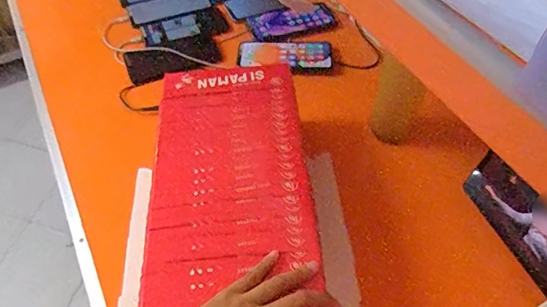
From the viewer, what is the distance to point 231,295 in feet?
1.328

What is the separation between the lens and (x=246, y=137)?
54.6 centimetres

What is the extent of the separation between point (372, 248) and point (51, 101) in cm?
126.7

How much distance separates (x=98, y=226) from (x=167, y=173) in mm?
1406

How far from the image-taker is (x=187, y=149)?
0.530 m

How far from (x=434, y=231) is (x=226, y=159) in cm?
29.8

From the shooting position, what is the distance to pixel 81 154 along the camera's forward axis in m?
1.630

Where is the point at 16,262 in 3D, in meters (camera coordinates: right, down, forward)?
(-0.937, 0.395, 1.625)

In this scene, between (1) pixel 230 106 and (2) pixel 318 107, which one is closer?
(1) pixel 230 106

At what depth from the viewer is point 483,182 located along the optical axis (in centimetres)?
60.0

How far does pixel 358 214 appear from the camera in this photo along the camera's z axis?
0.625 m

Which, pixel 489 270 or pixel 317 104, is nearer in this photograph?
pixel 489 270

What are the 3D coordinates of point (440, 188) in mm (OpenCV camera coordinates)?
(232, 48, 620)

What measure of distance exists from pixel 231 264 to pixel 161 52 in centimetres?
51.9

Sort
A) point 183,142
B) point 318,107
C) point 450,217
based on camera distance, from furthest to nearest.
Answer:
point 318,107 > point 450,217 > point 183,142

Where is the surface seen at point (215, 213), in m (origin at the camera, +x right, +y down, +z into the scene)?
(-0.063, 0.064, 0.480)

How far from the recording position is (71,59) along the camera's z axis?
4.630 feet

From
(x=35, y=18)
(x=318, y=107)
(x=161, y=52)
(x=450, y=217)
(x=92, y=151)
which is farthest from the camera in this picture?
(x=92, y=151)

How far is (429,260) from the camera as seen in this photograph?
0.587m

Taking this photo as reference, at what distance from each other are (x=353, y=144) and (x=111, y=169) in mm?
1271

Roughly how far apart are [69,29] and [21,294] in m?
0.971

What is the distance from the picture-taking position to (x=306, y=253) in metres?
0.458
